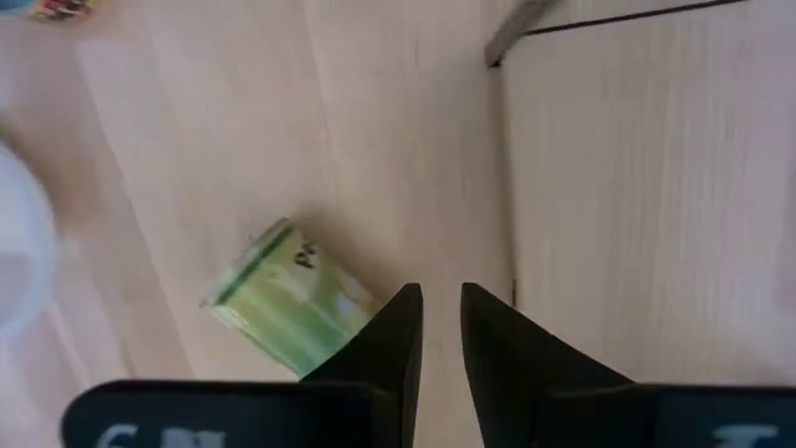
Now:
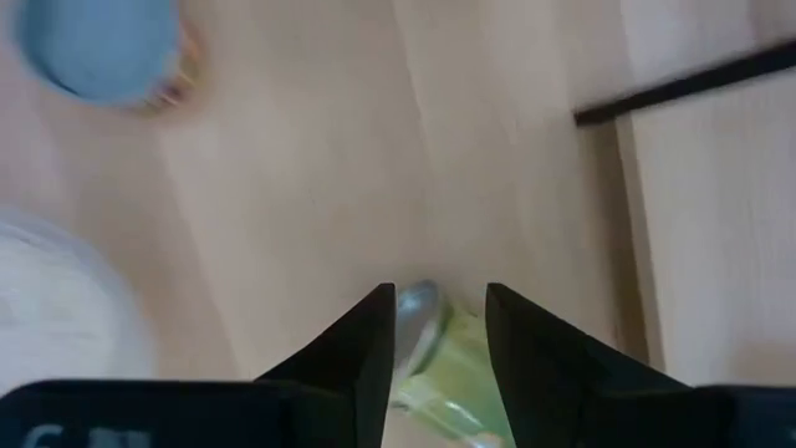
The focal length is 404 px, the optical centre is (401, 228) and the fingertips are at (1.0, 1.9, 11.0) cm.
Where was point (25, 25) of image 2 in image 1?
out of view
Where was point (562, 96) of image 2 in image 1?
[477, 31]
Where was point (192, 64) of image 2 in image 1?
out of view
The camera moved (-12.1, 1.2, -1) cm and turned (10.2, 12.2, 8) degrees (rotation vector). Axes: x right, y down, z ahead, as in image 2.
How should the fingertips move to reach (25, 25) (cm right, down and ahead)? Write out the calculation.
In image 1: out of view, so can't triangulate
Estimated depth ≈ 16.9 cm
Right of the camera ≈ -15.9 cm
Down from the camera ≈ -8.6 cm
From the fingertips = (right, down, depth) - fingertips = (-15.9, -8.6, 16.9) - (1.0, 1.9, 11.0) = (-16.9, -10.5, 5.9) cm
Between the fingers? no
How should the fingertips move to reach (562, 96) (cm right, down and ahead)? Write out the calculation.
In image 1: (477, 31)
Lens distortion: small
Without the rotation = (477, 31) rotated by (-10.2, -12.2, -8) degrees = (367, 113)
Parallax in x = 367 - 562 = -195 px
Pixels from centre = 367 - 401 = -34 px
Depth = (focal length × move right - pixels from centre × move ahead) / parallax = (404 × (-12.1) - (-34) × (-1)) / (-195) = (-4888.4 - 34) / (-195) = -4922.4 / (-195) = 25.2 cm
Right of the camera = (x - centre x) × depth / focal length = (562 - 401) × 25.2 / 404 = 10.0 cm
Down from the camera = (y - centre y) × depth / focal length = (96 - 228) × 25.2 / 404 = -8.2 cm
From the fingertips = (right, down, depth) - fingertips = (10.0, -8.2, 25.2) - (1.0, 1.9, 11.0) = (9.0, -10.1, 14.2) cm
Between the fingers? no
